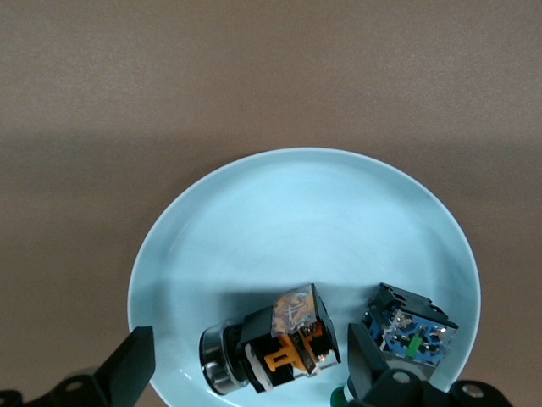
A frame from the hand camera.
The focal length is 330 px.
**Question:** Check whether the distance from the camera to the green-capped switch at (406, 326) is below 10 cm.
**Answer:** no

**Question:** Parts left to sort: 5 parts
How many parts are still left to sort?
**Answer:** 5 parts

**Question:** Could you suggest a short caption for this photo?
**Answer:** Gripper reaching over switch-like parts

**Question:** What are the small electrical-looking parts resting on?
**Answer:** A pale blue plate

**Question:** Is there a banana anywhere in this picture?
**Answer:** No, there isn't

